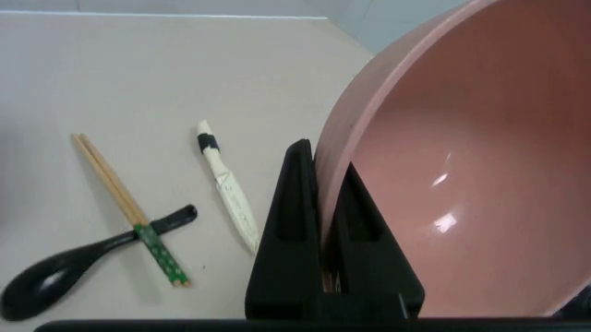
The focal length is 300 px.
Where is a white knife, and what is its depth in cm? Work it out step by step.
Location: (228, 189)
Opposite edges: (218, 193), (239, 183)
Size in pixels = sqrt((239 - 218)^2 + (193 - 183)^2) = 23 px
Physical size ≈ 2.8 cm
Depth = focal length * physical size / size in pixels = 300 * 2.8 / 23 = 36.5 cm
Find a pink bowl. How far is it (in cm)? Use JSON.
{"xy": [471, 157], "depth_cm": 15.6}
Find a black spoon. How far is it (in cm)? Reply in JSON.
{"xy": [64, 271], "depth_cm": 23.7}
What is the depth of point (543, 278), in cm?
14.2
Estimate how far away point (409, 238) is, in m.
0.15
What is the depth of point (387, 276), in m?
0.07
